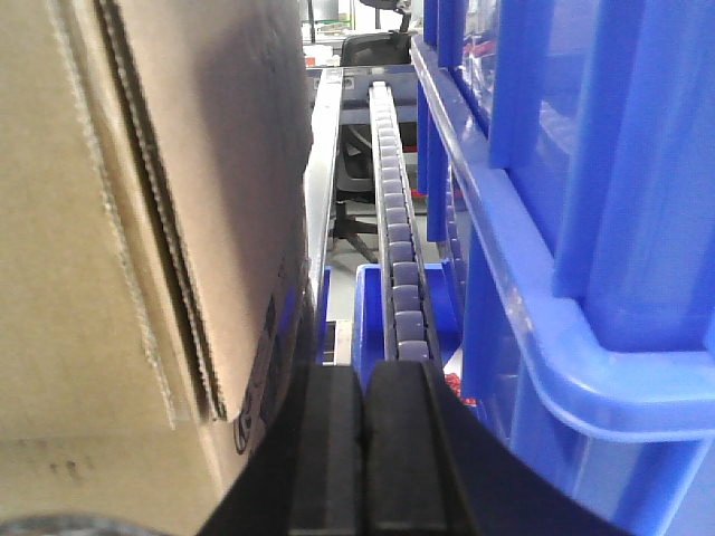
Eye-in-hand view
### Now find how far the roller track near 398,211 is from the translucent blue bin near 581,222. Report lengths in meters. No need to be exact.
0.47m or so.

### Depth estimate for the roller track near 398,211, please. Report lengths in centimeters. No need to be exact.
It's about 63cm away.

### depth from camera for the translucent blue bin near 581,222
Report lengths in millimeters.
The translucent blue bin near 581,222 sits about 166mm away.

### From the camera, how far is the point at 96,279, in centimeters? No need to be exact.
Estimated at 15cm.

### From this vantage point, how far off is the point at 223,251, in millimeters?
193mm or so.

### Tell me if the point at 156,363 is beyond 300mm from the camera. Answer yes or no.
no

